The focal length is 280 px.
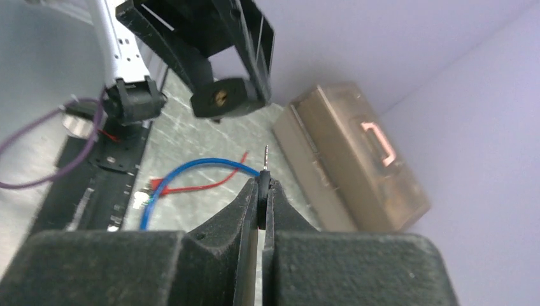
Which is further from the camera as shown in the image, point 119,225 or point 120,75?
point 119,225

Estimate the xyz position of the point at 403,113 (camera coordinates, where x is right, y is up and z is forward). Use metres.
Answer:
(0.426, 0.126, 0.914)

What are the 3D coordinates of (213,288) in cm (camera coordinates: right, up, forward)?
(-1.1, -2.4, 4.8)

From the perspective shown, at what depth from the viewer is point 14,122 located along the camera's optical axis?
0.474 metres

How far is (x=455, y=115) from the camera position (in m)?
0.760

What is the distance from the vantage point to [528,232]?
21.93 inches

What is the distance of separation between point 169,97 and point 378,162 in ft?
1.750

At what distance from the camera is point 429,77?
0.849m

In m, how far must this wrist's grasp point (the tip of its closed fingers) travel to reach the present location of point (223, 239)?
0.079

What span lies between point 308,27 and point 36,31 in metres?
0.602

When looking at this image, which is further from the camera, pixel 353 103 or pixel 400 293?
pixel 353 103

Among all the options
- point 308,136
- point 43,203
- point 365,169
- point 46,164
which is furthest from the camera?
point 308,136

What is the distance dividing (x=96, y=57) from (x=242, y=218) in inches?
27.53

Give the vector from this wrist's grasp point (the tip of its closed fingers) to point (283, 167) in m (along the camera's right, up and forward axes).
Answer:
(0.030, -0.025, 0.625)

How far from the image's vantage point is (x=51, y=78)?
542 mm

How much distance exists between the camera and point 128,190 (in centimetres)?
52.5

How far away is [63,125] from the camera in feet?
1.682

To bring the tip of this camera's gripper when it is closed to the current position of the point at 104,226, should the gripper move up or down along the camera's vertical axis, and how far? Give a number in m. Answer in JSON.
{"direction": "down", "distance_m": 0.111}

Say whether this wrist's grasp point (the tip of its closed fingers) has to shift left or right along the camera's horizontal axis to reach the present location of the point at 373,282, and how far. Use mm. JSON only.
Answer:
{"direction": "right", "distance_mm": 16}

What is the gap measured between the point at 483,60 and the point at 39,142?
103.2 cm

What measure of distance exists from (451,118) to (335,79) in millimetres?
345

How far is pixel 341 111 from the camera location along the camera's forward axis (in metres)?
0.679

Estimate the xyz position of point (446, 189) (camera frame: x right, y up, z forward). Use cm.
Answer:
(45.3, -10.0, 72.3)

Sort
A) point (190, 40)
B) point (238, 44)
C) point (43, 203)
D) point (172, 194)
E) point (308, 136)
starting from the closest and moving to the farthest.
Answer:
point (238, 44)
point (190, 40)
point (43, 203)
point (172, 194)
point (308, 136)

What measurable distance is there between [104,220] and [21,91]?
0.938ft

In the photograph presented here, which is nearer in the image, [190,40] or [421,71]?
[190,40]

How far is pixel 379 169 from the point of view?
0.648m
